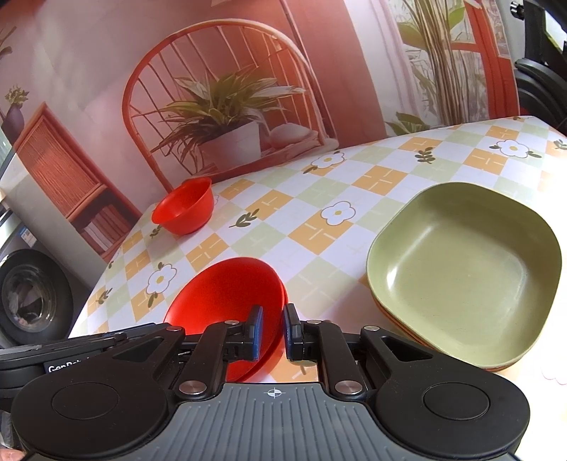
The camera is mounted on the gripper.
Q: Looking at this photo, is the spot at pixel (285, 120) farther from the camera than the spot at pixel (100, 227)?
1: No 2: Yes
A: 1: No
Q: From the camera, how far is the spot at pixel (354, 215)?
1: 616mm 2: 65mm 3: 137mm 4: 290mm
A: 4: 290mm
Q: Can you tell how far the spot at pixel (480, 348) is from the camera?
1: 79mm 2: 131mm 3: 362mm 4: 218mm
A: 2: 131mm
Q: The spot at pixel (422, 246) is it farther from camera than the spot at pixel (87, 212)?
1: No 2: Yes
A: 1: No
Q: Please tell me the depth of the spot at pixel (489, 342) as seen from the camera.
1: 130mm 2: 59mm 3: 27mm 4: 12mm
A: 1: 130mm
